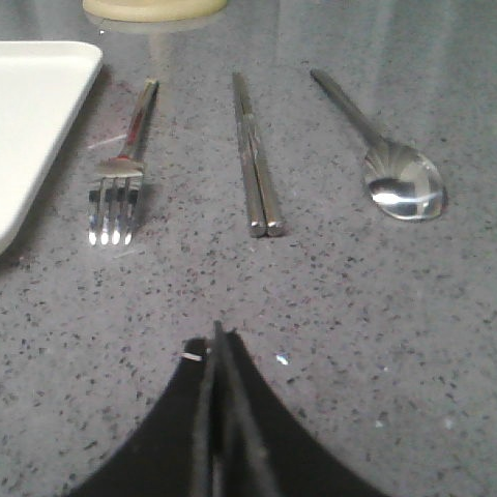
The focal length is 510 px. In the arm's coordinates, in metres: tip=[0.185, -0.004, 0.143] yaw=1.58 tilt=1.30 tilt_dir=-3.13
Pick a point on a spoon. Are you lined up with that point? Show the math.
Spoon: at (404, 183)
Going straight down, the gripper lands at: (227, 466)
Offset right in the image: about 0.090 m
Offset up in the image: about 0.137 m
Image right, in the arm's axes = (cos(yaw), sin(yaw)) = (cos(1.58), sin(1.58)) = (-0.009, 1.000)
Image up, in the arm's axes = (-sin(yaw), cos(yaw)) = (-1.000, -0.009)
Move = offset right * image right + offset up * image up = 0.090 * (-0.009, 1.000) + 0.137 * (-1.000, -0.009) = (-0.138, 0.089) m
Target = tip + move = (0.185, -0.004) + (-0.138, 0.089) = (0.047, 0.085) m
Length of the move = sqrt((-0.138)^2 + 0.089^2) = 0.164 m
Lined up (within 0.02 m)? 0.164 >= 0.02, so no
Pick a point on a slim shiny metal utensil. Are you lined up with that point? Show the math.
Slim shiny metal utensil: at (264, 214)
Going straight down, the gripper lands at: (227, 466)
Offset right in the image: about 0.021 m
Offset up in the image: about 0.112 m
Image right, in the arm's axes = (cos(yaw), sin(yaw)) = (cos(1.58), sin(1.58)) = (-0.009, 1.000)
Image up, in the arm's axes = (-sin(yaw), cos(yaw)) = (-1.000, -0.009)
Move = offset right * image right + offset up * image up = 0.021 * (-0.009, 1.000) + 0.112 * (-1.000, -0.009) = (-0.112, 0.020) m
Target = tip + move = (0.185, -0.004) + (-0.112, 0.020) = (0.073, 0.016) m
Length of the move = sqrt((-0.112)^2 + 0.020^2) = 0.114 m
Lined up (within 0.02 m)? 0.114 >= 0.02, so no
